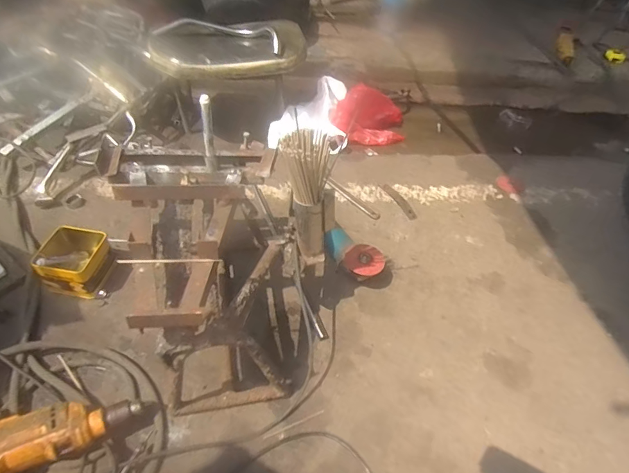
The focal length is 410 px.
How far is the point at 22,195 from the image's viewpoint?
1.033m

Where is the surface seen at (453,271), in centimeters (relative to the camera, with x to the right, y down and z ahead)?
(34.8, 8.8, 102.5)

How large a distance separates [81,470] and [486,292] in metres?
0.892

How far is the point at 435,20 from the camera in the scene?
5.629 feet

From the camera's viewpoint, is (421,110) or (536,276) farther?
(421,110)

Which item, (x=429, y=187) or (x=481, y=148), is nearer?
(x=429, y=187)

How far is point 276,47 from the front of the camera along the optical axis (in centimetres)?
118.8

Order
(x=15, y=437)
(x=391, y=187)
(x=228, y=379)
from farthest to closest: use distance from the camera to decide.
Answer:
(x=391, y=187), (x=228, y=379), (x=15, y=437)

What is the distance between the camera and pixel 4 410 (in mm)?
704

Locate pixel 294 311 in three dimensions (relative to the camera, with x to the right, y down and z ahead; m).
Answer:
(-0.045, 0.166, 0.908)

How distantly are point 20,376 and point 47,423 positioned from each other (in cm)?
16.3

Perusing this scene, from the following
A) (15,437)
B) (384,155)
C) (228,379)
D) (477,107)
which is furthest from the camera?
(477,107)

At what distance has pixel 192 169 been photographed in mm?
696

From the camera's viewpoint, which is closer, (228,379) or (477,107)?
(228,379)

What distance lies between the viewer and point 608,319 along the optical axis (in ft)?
3.170

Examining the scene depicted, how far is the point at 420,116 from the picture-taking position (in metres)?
1.622

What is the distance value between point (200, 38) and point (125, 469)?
1083 millimetres

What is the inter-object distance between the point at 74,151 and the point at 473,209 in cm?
110.3

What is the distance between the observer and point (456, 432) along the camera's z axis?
29.99 inches

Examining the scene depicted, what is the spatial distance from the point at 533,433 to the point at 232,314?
2.037 ft

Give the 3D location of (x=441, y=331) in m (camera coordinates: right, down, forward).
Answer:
(0.280, 0.209, 0.903)

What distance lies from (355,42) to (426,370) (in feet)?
4.488

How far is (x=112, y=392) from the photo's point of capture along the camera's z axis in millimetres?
760
